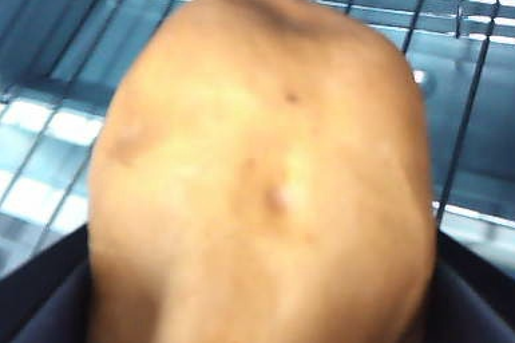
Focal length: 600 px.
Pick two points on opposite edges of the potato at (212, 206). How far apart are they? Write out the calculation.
True span ≈ 5.3 cm
Edge pixels: (88, 206), (431, 206)
Apparent span = 431 − 88 = 343 px
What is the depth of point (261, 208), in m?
0.08
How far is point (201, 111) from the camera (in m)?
0.09
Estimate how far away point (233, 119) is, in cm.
8.4
